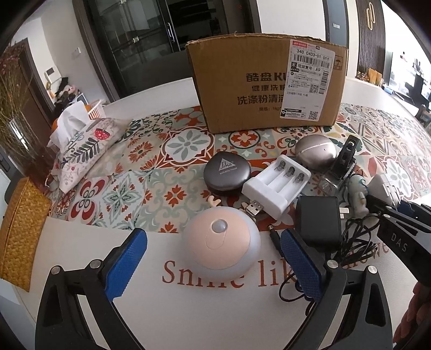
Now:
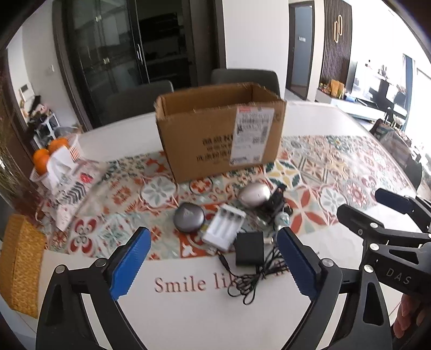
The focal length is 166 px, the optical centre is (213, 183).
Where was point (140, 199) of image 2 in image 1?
[163, 153]
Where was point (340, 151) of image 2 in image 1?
[394, 126]
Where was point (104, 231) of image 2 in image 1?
[111, 192]
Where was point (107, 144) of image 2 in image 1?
[133, 107]
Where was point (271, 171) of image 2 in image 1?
[330, 132]
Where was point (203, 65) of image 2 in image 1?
hidden
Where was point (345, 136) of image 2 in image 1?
[395, 115]
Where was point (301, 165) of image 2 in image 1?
[360, 131]
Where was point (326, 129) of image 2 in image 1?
[376, 104]
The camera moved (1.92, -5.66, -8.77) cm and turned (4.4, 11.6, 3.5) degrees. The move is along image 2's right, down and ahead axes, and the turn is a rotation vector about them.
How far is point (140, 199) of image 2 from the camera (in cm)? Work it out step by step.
Same point in image 1: (163, 153)
Lens distortion: too large to triangulate
Estimated depth ≈ 33.2 cm
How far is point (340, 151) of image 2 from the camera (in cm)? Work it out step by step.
Same point in image 1: (394, 126)
Lens distortion: too large to triangulate
Estimated depth ≈ 40.1 cm
